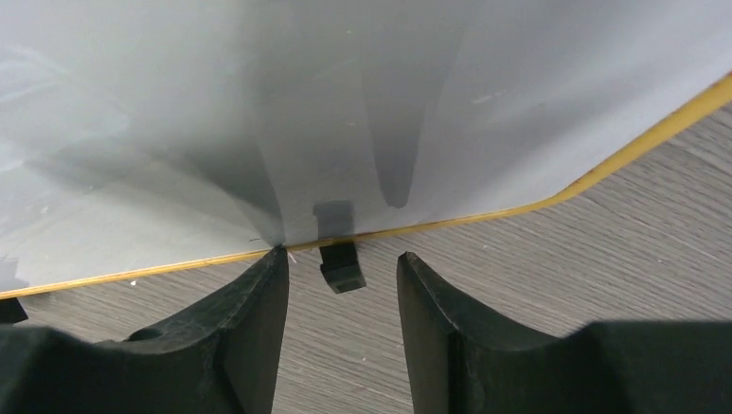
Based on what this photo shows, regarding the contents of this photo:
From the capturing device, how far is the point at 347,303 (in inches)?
7.47

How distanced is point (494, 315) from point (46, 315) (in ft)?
0.709

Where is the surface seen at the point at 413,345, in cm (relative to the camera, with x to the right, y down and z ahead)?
(1.3, 3.8, 11.4)

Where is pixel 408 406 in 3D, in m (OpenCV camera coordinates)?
(0.023, 0.109, 0.222)

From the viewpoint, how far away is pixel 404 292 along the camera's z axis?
12.9cm

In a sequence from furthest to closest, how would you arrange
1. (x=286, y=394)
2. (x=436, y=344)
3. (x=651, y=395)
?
1. (x=286, y=394)
2. (x=436, y=344)
3. (x=651, y=395)

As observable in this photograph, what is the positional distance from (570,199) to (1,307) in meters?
0.252

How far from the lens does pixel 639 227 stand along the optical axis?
0.171m

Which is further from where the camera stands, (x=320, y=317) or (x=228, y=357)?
(x=320, y=317)

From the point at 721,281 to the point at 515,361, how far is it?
19.5cm

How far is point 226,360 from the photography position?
74 mm

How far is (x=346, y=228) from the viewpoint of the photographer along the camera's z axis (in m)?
0.151

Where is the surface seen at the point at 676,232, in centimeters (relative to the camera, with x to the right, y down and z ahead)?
(12.8, 1.1, 17.2)

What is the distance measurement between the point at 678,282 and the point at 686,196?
0.142 feet

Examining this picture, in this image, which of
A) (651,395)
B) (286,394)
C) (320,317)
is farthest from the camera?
(286,394)

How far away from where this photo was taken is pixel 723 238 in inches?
6.82

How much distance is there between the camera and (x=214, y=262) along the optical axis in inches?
6.91

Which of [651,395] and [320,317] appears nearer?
[651,395]

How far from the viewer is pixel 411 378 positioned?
119mm

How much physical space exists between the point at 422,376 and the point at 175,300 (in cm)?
13.6

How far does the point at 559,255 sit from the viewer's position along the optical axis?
177 mm

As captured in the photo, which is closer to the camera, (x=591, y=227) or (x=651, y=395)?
(x=651, y=395)
